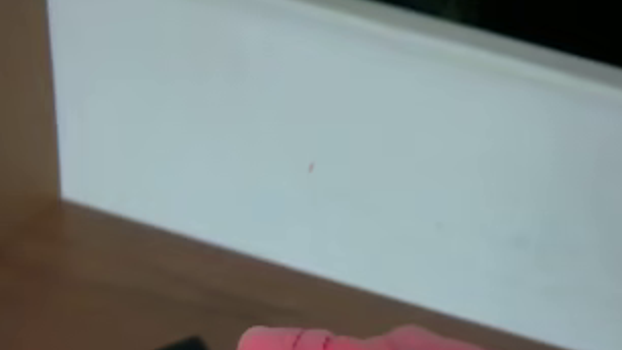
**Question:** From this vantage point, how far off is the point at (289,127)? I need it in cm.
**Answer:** 81.8

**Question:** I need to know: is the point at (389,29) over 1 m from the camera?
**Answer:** No.

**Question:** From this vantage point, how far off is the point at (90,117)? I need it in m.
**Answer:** 0.912

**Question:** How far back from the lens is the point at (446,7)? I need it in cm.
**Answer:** 72.7

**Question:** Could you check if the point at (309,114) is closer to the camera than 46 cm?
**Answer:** No.

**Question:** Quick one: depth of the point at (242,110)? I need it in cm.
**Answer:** 82.8

